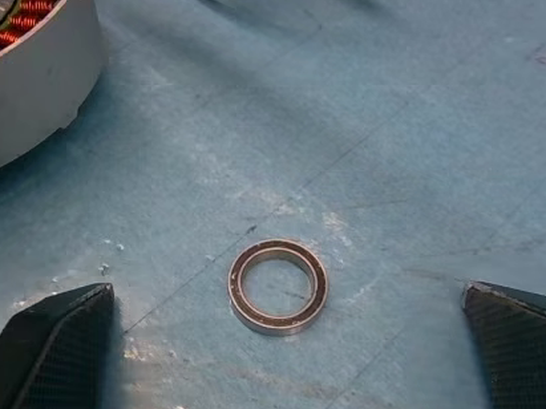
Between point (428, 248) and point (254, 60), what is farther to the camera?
point (254, 60)

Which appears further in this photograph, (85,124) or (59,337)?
(85,124)

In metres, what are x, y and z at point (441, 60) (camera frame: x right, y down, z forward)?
(0.047, -0.041, 0.155)

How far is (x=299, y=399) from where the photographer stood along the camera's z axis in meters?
0.098

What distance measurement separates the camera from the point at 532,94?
0.490 ft

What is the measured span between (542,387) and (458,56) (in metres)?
0.105

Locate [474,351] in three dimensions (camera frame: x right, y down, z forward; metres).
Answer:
(0.040, 0.029, 0.106)

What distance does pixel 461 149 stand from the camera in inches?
5.36

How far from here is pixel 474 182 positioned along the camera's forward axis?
131 mm

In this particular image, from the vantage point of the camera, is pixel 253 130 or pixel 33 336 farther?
pixel 253 130

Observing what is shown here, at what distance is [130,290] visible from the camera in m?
0.108

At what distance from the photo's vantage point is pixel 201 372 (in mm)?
99

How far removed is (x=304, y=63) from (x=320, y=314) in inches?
2.98

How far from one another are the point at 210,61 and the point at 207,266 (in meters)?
0.065

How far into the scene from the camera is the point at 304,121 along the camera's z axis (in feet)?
0.454

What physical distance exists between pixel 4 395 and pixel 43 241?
57 mm

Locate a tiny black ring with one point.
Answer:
(276,283)

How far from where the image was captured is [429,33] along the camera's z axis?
161 mm
